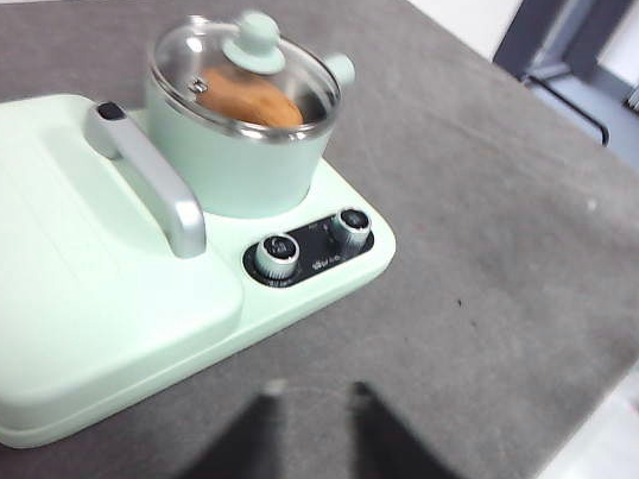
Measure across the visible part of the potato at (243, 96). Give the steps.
True size ≈ 8.0 cm
Opposite edges: (206, 86), (302, 114)
Size in pixels = √((302 - 206)² + (114 - 86)²) = 100 px
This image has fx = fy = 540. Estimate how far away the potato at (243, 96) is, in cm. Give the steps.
Distance from the camera = focal length × true size / size in pixels = 540 × 8.0 / 100 = 43.2 cm
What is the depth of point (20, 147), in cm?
39.1
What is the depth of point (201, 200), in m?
0.440
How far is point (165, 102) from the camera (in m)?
0.396
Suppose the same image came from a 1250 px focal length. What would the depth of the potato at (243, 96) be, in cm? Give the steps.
Distance from the camera = focal length × true size / size in pixels = 1250 × 8.0 / 100 = 100.0 cm
